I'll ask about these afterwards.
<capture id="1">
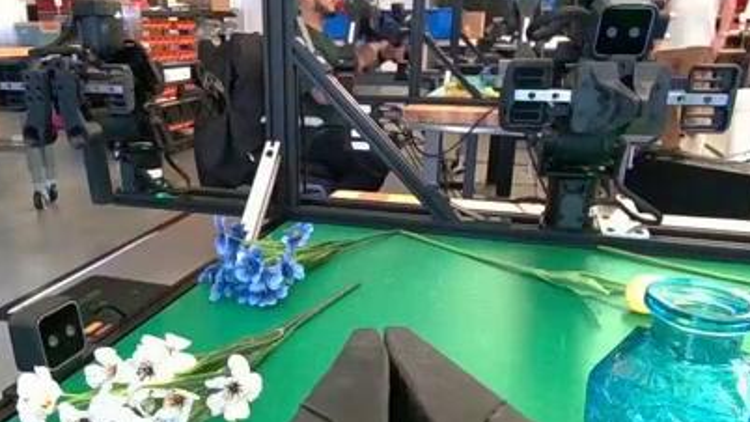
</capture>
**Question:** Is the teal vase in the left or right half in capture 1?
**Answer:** right

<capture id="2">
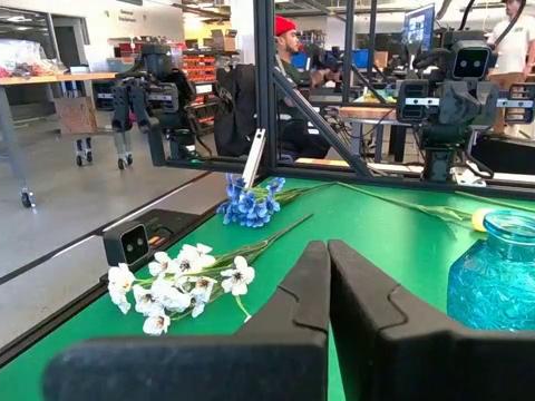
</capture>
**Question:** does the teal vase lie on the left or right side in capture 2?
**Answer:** right

